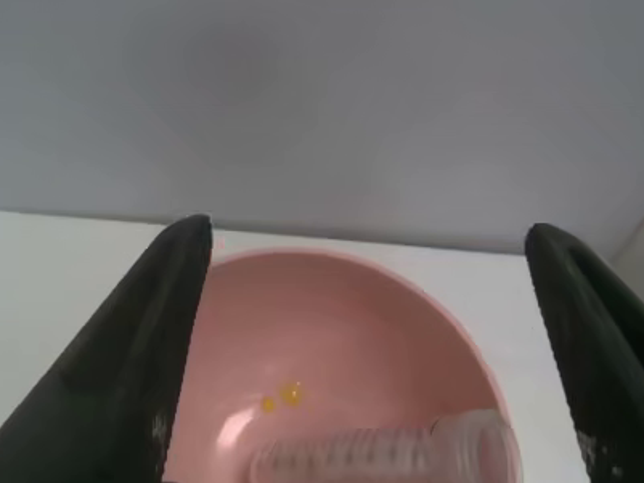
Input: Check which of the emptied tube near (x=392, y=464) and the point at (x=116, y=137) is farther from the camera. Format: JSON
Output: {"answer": "point at (x=116, y=137)"}
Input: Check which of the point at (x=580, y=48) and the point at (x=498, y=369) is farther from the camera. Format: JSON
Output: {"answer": "point at (x=498, y=369)"}
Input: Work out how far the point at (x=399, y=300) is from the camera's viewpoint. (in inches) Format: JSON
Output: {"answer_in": 8.2}
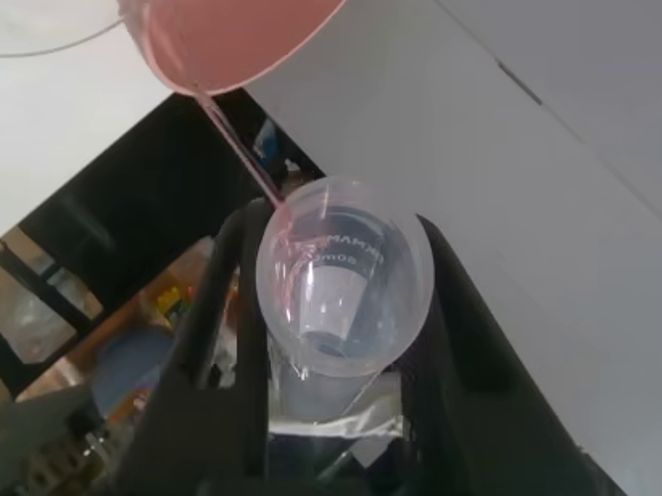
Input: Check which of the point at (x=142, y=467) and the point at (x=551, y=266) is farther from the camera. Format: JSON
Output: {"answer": "point at (x=551, y=266)"}
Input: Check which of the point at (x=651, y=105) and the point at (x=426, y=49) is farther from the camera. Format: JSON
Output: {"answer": "point at (x=426, y=49)"}
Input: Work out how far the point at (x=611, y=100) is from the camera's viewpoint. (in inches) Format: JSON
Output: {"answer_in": 15.0}
